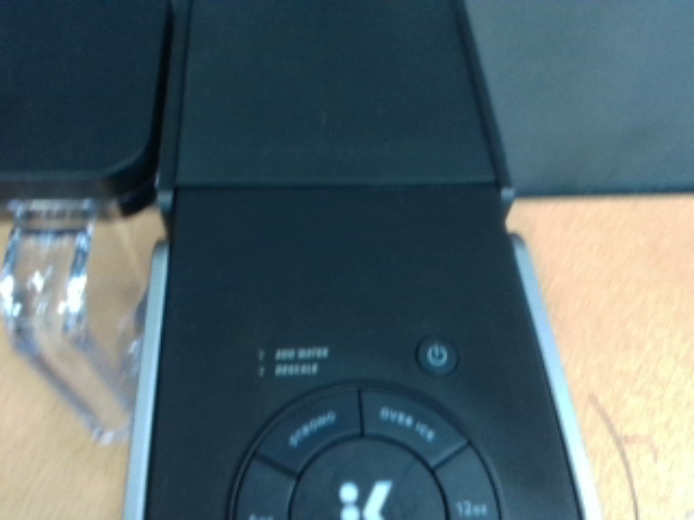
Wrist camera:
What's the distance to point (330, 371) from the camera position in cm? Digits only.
18.7
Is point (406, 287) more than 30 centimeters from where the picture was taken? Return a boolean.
false
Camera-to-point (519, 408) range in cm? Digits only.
18.5
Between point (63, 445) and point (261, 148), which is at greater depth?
point (63, 445)
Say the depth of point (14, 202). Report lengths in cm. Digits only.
22.8
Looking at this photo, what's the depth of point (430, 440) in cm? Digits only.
17.7
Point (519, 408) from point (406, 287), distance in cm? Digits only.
4.8
